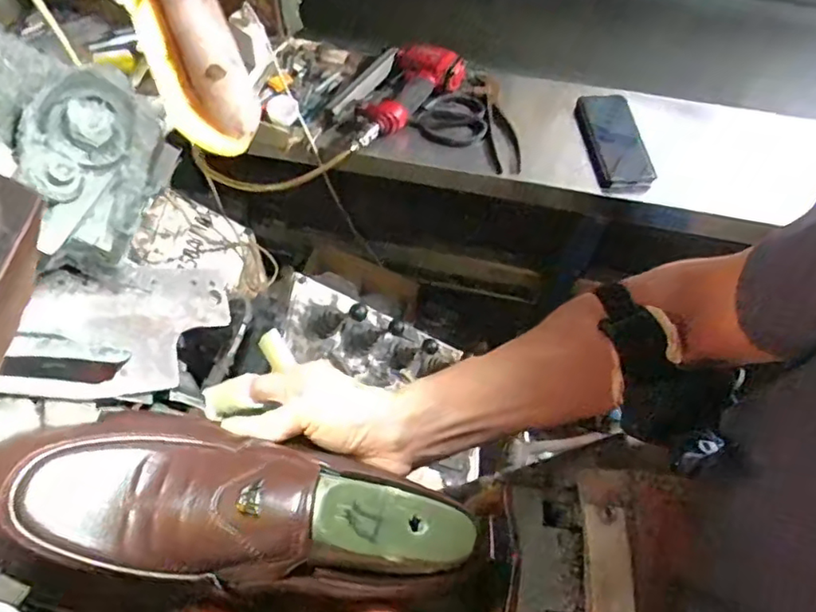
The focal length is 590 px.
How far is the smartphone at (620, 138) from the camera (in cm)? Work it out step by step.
Opposite edges: (597, 95), (632, 192)
Actual span parallel to the image plane ≈ 16.2 cm
Span in the image = sqrt((632 - 597)^2 + (192 - 95)^2) = 103 px
Depth = focal length * actual span / span in the image = 590 * 16.2 / 103 = 92.8 cm
